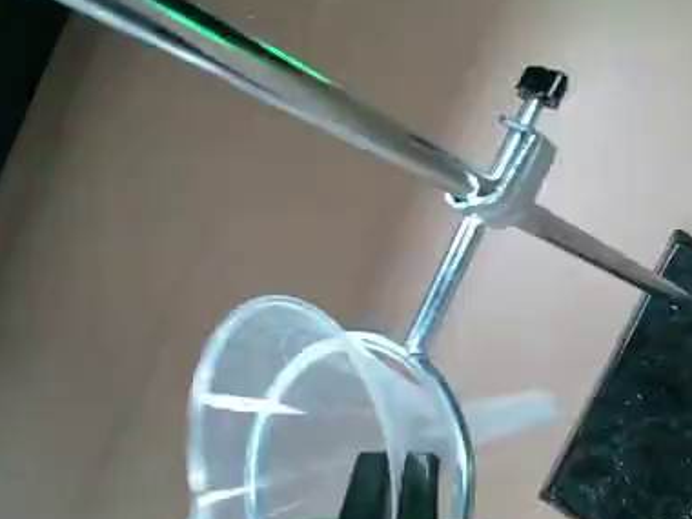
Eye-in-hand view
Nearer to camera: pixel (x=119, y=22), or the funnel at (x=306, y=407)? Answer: pixel (x=119, y=22)
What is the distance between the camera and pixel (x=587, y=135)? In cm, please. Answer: 52.3
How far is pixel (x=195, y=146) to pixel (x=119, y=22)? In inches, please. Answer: 29.9
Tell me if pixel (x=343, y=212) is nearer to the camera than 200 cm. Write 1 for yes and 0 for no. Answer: 1
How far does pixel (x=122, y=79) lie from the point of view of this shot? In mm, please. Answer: 989
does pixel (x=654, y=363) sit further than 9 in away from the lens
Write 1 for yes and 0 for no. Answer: 1
